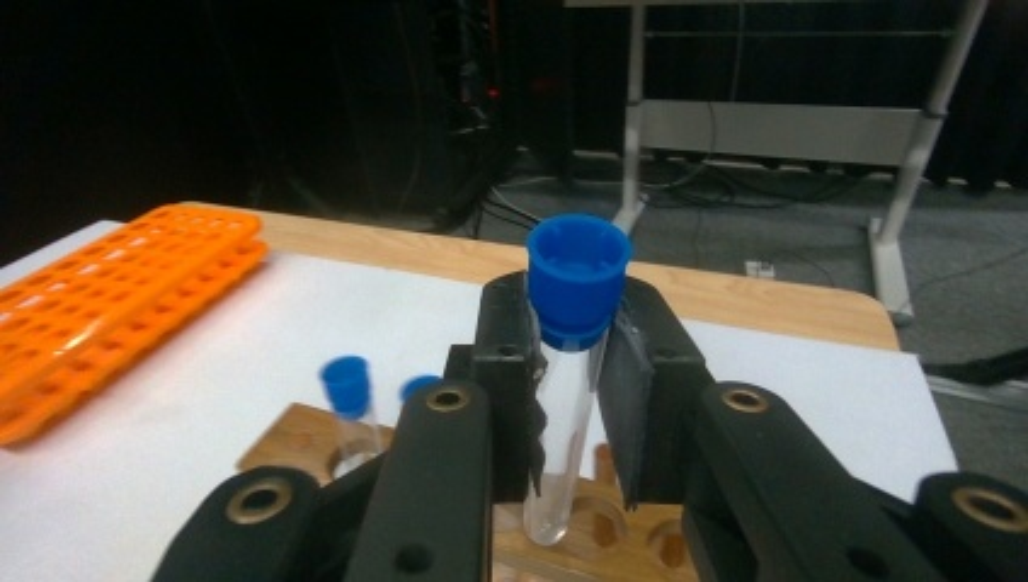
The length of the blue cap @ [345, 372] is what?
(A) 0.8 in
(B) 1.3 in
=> A
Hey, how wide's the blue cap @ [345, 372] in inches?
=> 0.6 in
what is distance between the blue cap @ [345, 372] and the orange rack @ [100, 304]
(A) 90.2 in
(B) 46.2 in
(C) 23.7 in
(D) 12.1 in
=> D
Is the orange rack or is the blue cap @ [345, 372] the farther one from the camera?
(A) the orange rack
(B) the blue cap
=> A
